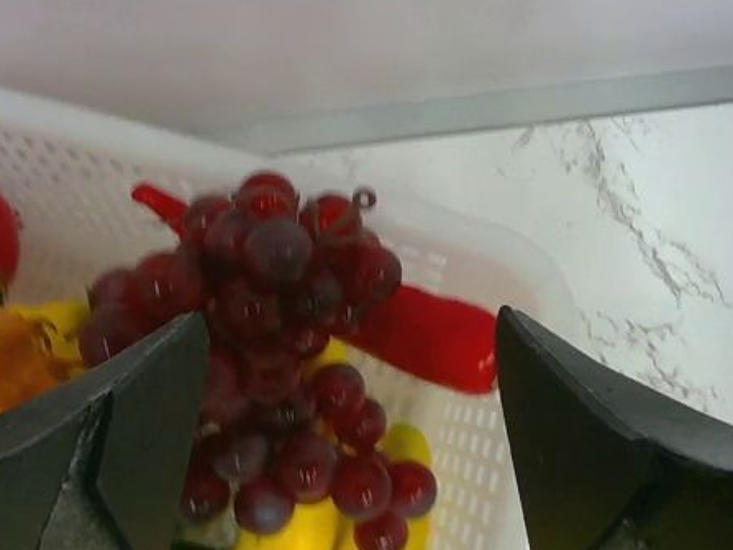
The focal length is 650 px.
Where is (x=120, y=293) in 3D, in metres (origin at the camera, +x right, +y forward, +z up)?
(-0.073, 0.189, -0.005)

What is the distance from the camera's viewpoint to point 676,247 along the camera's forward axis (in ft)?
1.082

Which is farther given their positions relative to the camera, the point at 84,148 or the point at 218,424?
the point at 84,148

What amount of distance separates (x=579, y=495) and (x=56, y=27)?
0.896ft

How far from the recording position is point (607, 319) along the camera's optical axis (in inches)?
12.76

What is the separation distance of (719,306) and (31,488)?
0.327 m

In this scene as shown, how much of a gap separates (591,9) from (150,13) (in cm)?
19.8

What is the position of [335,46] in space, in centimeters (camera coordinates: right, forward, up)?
(-1.5, 30.1, 10.9)

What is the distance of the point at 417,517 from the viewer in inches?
8.98

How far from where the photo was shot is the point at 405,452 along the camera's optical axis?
263 millimetres

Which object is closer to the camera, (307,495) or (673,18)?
(307,495)

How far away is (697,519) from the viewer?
0.226 feet

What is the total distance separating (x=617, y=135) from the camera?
0.344 metres

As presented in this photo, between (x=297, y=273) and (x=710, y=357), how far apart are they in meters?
0.232

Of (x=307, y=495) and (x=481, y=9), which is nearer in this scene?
(x=307, y=495)

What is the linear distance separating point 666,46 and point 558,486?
0.299 m

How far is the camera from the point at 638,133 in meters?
0.344

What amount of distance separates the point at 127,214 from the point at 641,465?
0.860 ft

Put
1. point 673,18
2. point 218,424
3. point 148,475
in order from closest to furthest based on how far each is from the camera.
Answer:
point 148,475, point 218,424, point 673,18

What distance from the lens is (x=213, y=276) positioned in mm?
195

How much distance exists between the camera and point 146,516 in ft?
0.371

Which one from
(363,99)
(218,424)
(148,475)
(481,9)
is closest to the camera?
(148,475)

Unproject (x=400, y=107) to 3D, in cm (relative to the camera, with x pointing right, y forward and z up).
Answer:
(1.9, 35.8, 9.4)
